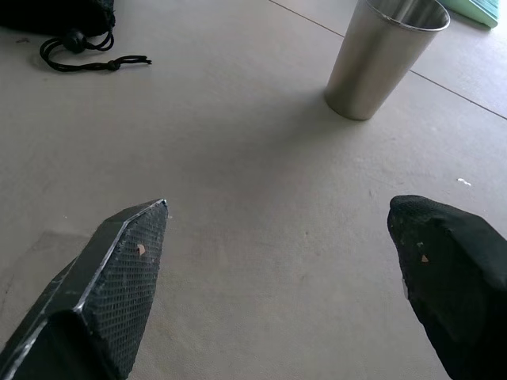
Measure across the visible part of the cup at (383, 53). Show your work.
Physical size ~ 5.8 cm
Edges: (349, 25), (406, 72)
Size in the image = sqrt((406 - 349)**2 + (72 - 25)**2) = 74 px
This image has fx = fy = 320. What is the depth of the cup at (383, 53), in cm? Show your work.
Depth = focal length * physical size / size in the image = 320 * 5.8 / 74 = 25.1 cm
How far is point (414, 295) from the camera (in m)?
0.08
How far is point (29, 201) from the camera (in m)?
0.18
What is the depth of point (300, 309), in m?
0.17
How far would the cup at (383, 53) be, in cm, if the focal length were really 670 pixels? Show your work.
Depth = focal length * physical size / size in the image = 670 * 5.8 / 74 = 52.5 cm
